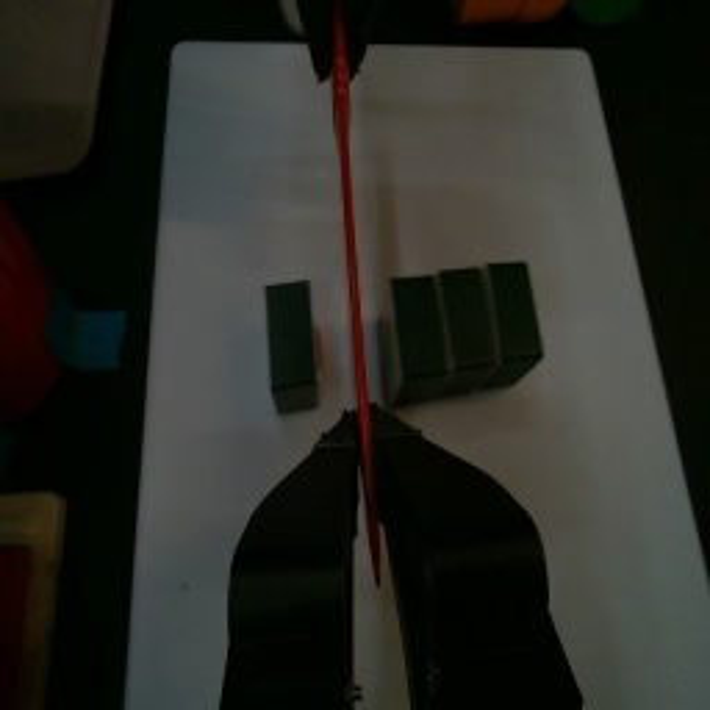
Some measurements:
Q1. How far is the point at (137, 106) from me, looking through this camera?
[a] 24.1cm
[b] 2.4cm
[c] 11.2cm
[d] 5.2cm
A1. [a] 24.1cm

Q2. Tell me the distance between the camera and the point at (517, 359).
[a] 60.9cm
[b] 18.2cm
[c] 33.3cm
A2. [b] 18.2cm

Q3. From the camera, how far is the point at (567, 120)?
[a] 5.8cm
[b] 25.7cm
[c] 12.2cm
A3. [b] 25.7cm

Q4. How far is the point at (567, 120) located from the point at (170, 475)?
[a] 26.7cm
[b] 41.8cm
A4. [a] 26.7cm

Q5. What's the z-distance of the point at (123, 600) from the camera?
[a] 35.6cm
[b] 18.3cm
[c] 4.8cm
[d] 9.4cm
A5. [b] 18.3cm

